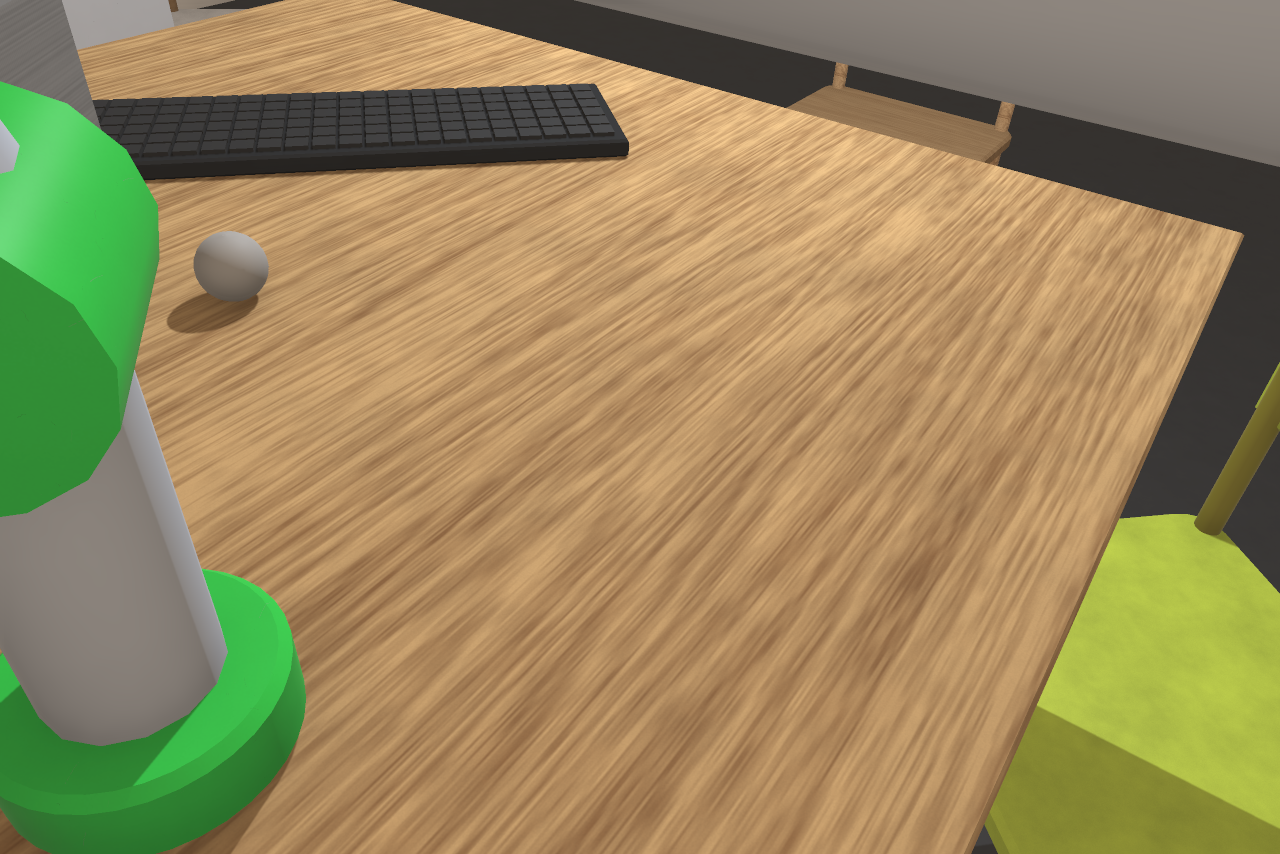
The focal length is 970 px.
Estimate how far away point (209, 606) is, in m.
0.308
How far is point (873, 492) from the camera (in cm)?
45.7
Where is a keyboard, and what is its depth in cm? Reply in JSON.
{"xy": [360, 129], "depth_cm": 73.1}
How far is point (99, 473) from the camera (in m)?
0.245
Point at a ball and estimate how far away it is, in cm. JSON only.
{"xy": [230, 266], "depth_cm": 53.7}
